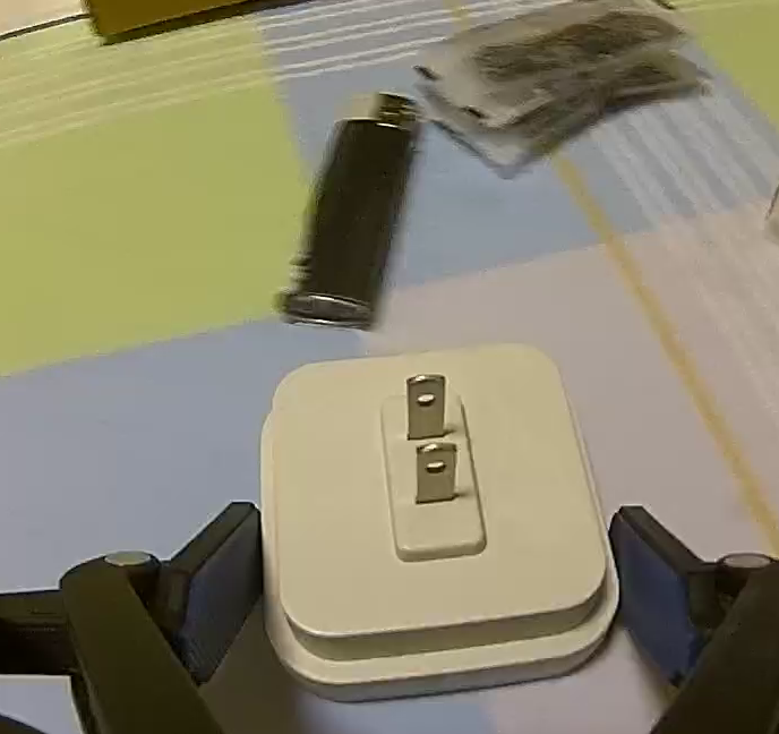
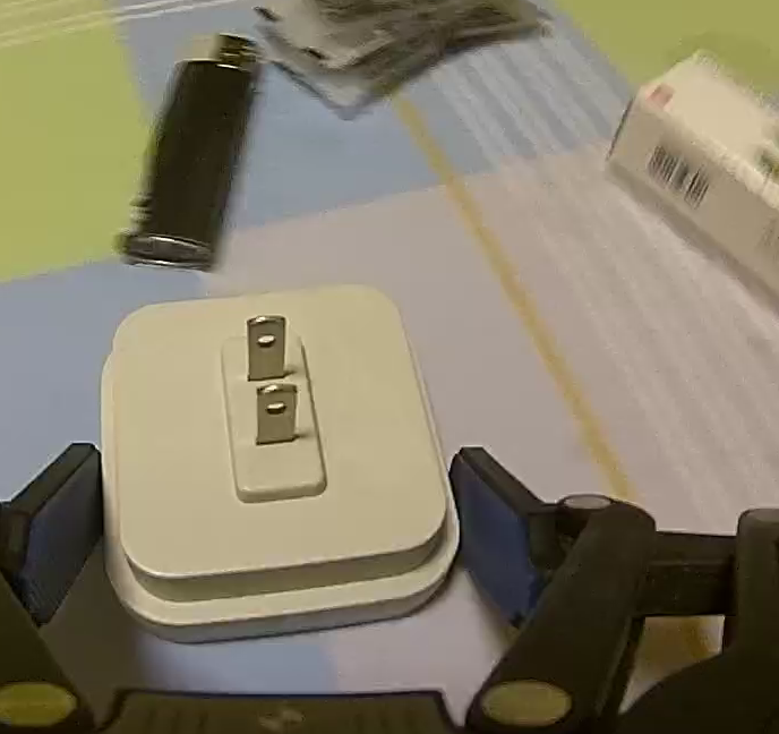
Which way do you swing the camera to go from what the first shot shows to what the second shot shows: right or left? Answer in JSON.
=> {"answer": "right"}
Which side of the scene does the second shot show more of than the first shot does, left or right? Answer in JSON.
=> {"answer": "right"}
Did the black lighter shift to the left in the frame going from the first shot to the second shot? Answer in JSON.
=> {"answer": "yes"}
